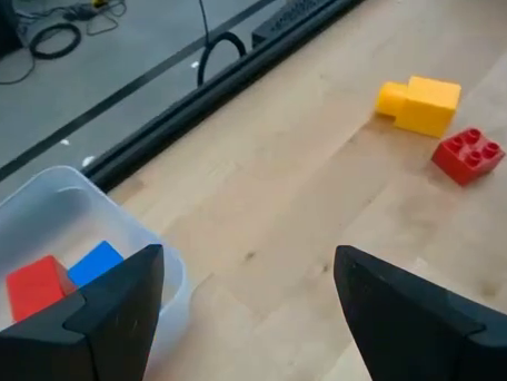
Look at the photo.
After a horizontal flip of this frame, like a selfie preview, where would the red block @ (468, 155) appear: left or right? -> left
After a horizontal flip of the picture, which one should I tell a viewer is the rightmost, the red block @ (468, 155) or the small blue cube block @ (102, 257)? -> the small blue cube block
